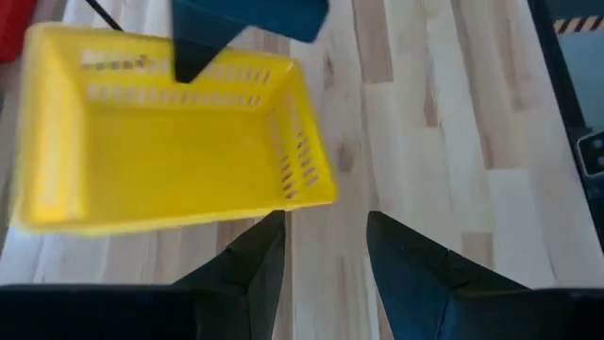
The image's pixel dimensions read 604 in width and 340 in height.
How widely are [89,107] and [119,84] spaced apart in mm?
26

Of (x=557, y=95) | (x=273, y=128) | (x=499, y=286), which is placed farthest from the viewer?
(x=557, y=95)

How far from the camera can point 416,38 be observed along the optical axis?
408 millimetres

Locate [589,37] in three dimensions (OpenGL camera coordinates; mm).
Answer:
(362, 172, -385)

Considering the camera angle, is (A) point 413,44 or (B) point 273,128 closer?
(B) point 273,128

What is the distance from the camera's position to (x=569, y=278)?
305mm

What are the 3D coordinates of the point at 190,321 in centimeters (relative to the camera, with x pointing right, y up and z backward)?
(-1.3, -1.7, -3.5)

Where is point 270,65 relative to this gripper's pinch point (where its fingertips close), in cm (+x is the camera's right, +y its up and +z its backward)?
(-3.5, 9.9, -11.9)

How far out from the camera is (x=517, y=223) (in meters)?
0.325

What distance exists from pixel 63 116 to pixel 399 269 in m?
0.203

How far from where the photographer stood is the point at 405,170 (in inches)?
14.01

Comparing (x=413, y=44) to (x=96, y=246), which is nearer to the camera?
(x=96, y=246)

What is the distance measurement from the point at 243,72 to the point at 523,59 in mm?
367

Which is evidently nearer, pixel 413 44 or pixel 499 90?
pixel 499 90

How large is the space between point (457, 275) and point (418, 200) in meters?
0.298

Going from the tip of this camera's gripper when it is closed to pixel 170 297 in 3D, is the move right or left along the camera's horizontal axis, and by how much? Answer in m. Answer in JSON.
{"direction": "left", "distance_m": 0.025}

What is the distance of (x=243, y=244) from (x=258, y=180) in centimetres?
16.8

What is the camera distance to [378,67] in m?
0.401

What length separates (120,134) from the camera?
209 millimetres

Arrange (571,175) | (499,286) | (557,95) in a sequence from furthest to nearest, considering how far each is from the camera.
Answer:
(557,95) → (571,175) → (499,286)

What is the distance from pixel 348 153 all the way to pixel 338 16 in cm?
20.9

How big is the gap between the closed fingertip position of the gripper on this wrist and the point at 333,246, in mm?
239

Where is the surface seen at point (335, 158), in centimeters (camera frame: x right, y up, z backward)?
(3.8, 1.7, -36.9)

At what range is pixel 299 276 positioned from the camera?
334mm

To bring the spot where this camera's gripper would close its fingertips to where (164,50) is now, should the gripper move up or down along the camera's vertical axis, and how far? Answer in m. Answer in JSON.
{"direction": "up", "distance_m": 0.095}

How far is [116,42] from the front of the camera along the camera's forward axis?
17.7 centimetres

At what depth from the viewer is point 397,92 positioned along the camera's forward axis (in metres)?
0.387
